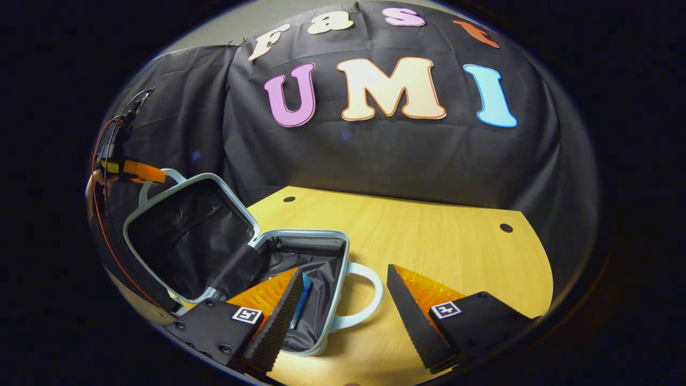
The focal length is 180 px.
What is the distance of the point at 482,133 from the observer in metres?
0.426

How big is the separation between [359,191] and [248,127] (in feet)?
2.330

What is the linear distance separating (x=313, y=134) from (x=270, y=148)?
0.866 feet

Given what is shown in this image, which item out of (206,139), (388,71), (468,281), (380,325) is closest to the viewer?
(380,325)

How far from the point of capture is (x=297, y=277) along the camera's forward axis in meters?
0.128

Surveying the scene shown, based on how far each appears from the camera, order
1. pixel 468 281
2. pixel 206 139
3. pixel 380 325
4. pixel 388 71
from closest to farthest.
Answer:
pixel 380 325, pixel 468 281, pixel 388 71, pixel 206 139

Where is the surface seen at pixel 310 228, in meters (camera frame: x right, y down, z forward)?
(-0.101, 0.108, 0.517)

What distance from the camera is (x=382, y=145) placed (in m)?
0.595

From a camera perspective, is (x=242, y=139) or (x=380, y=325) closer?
(x=380, y=325)

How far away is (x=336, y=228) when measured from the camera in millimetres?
509

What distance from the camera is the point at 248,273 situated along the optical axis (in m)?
0.301

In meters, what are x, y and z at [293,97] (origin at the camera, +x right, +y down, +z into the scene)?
(-0.214, -0.491, 0.610)

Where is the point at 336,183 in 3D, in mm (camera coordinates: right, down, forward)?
(-28, -69, 740)

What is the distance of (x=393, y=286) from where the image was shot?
0.408 feet

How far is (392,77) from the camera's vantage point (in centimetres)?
46.6

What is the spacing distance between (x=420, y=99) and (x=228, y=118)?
40.96 inches

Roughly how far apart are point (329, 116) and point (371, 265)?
0.601m

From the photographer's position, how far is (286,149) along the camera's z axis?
0.745 m

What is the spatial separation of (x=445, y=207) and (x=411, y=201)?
136 millimetres

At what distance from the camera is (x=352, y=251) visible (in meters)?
0.414

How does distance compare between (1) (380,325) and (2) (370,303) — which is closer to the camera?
(1) (380,325)

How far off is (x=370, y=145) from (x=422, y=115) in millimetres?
235
